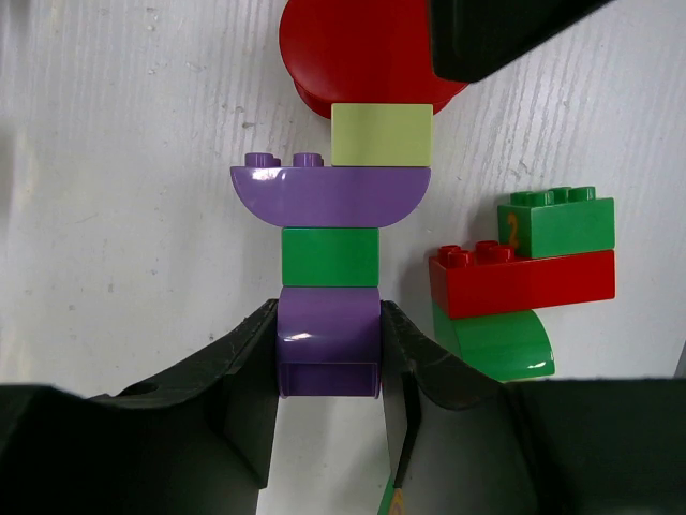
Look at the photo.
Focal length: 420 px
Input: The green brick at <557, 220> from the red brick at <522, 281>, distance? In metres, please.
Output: Approx. 0.025 m.
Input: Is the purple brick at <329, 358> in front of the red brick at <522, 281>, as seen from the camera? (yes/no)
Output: Yes.
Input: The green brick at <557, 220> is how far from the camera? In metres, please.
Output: Approx. 0.151 m.
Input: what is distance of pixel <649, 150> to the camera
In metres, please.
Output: Approx. 0.178 m.
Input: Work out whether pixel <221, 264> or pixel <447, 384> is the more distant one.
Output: Pixel <221, 264>.
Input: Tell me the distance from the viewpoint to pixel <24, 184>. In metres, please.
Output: Approx. 0.175 m.
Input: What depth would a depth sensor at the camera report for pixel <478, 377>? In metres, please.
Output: Approx. 0.079 m.
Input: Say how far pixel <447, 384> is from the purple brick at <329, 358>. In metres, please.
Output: Approx. 0.057 m.
